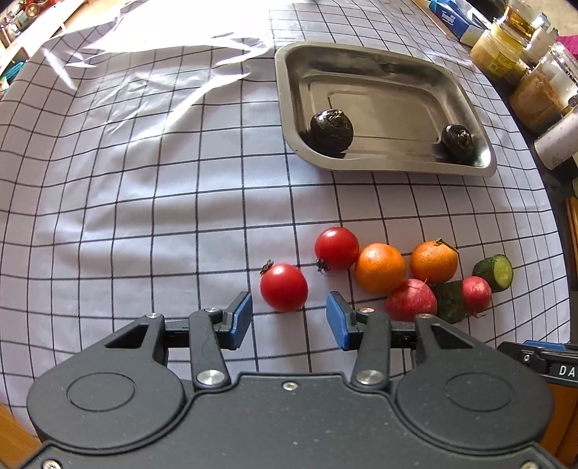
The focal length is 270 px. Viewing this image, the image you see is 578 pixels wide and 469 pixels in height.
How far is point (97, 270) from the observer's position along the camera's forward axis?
0.196 meters

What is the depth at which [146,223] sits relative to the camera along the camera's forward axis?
0.214 meters

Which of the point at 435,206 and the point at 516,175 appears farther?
the point at 516,175

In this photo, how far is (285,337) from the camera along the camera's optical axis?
0.201m

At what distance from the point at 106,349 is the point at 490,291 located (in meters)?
0.275

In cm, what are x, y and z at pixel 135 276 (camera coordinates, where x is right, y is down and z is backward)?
(-13.3, 3.5, -20.0)

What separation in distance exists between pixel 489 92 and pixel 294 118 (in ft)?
1.318

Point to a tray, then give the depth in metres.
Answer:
(379,166), 0.215 metres

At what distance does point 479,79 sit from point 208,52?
1.519ft

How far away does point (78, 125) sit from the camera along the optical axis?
0.236 meters

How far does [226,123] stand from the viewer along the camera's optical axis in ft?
0.825

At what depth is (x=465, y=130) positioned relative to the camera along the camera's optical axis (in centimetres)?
25.3

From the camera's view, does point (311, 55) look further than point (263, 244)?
Yes

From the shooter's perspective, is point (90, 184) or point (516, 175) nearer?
point (90, 184)

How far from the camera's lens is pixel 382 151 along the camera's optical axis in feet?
0.858

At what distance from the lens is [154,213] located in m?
0.217

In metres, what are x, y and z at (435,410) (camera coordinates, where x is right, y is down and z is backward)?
(0.032, 0.039, -0.044)

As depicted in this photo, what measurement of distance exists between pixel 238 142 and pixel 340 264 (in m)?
0.149
